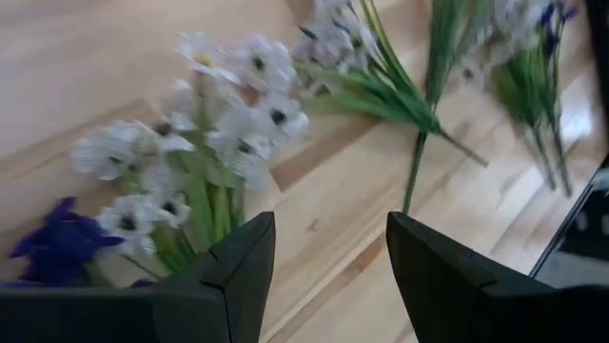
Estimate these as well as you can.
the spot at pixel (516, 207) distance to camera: 0.411 m.
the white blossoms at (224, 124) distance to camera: 0.175 m.
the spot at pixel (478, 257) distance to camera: 0.071 m.
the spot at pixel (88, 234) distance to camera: 0.149 m.
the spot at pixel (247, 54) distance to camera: 0.200 m.
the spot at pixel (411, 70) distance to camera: 0.297 m.
